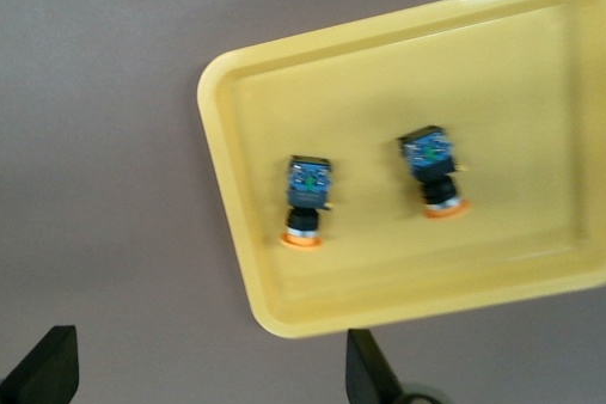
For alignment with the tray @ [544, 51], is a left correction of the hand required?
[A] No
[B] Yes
[A]
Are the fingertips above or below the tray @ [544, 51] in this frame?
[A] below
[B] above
[A]
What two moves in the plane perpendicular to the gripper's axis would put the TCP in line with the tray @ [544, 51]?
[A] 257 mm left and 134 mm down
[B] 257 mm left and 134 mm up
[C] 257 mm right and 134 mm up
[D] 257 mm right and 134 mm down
[C]
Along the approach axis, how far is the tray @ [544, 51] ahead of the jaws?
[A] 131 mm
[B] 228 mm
[B]
